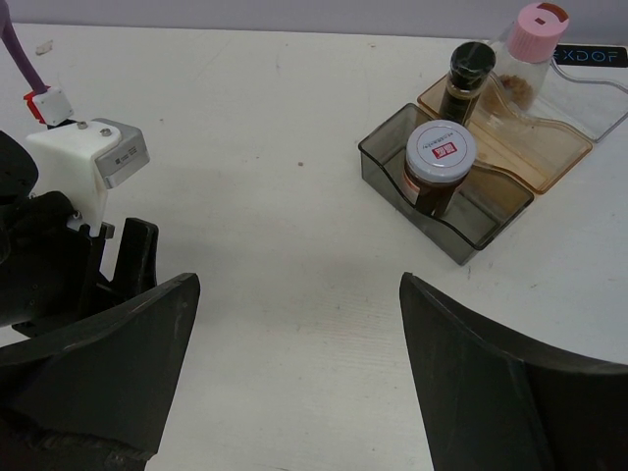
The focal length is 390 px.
The breadth of the white cap at (442, 151) is about 6.1 centimeters.
From where the picture was taken, the black cap at (474, 59) is about 36.6 centimeters away.
In reality, the black cap at (474, 59) is 4.0 centimeters wide.
The distance between the camera and the white cap at (442, 151) comes out to 34.3 centimeters.
The segment joining the pink-capped jar at (524, 61) and the black cap at (474, 59) has a length of 7.0 centimeters.
